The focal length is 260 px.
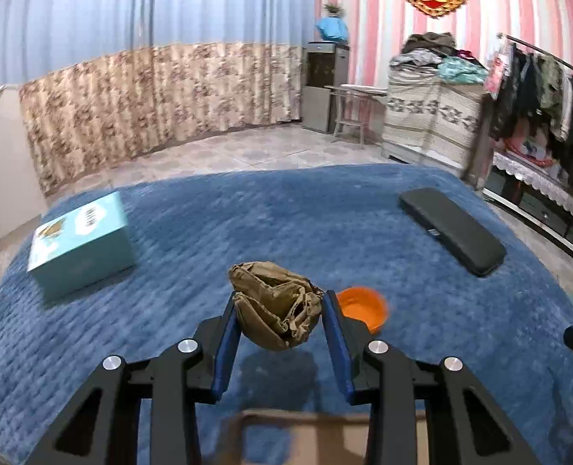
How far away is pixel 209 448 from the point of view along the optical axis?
0.332ft

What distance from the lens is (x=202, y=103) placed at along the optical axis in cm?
209.8

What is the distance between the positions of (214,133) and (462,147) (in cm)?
221.6

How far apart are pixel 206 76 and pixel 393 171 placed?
2.254 m

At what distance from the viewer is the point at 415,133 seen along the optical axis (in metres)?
1.740

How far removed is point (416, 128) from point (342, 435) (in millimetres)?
2097

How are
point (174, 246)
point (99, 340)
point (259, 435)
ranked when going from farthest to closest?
1. point (174, 246)
2. point (99, 340)
3. point (259, 435)

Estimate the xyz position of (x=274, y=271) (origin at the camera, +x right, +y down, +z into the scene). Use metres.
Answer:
(-0.005, 0.018, 0.116)

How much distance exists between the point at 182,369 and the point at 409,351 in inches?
6.17

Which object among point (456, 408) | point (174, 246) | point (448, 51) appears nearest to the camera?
point (456, 408)

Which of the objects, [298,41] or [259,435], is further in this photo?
[298,41]

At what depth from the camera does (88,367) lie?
0.125m

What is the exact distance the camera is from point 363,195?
323 millimetres

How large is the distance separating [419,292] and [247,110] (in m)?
2.654

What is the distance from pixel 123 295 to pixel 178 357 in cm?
15.9

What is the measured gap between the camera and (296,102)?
2.709 metres

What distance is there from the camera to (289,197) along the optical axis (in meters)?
0.310

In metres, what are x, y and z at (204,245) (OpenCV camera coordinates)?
(-0.079, 0.012, 0.239)

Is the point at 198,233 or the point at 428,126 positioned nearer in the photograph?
the point at 198,233

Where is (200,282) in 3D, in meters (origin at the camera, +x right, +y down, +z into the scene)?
(-0.071, 0.041, 0.203)

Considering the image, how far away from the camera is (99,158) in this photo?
1.651 metres

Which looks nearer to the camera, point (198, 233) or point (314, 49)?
point (198, 233)

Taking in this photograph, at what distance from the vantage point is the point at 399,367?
6.2 centimetres
